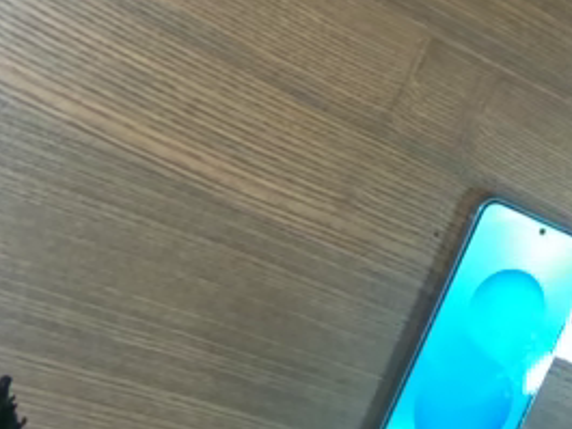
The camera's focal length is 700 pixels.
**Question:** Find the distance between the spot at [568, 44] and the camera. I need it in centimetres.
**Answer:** roughly 31.2 cm

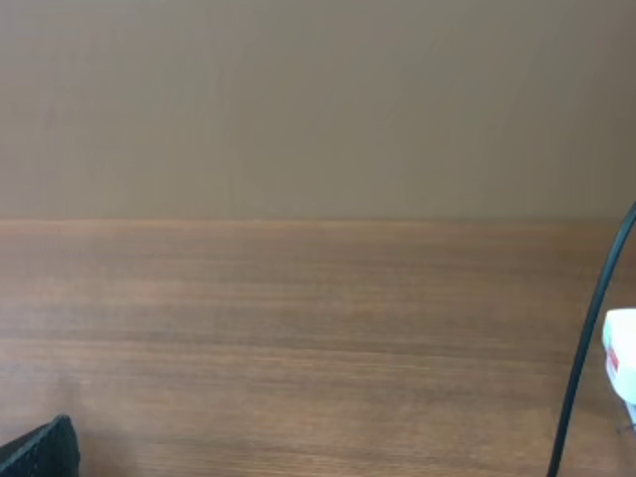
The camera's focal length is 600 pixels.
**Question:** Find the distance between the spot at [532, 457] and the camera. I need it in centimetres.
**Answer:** roughly 32.8 cm

